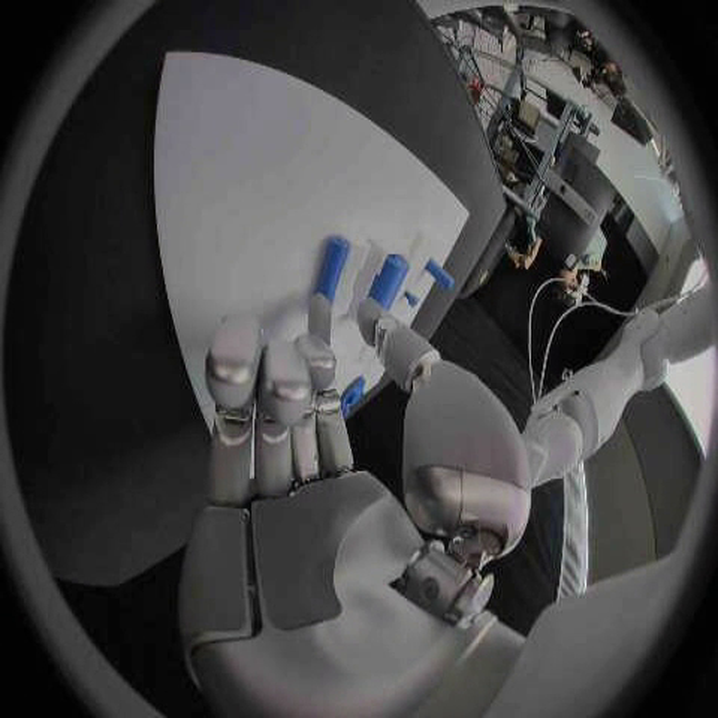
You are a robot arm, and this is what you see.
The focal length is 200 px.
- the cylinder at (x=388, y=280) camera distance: 166 mm
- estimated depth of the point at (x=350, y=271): 155 mm
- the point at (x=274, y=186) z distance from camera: 81 mm
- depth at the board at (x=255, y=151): 64 mm
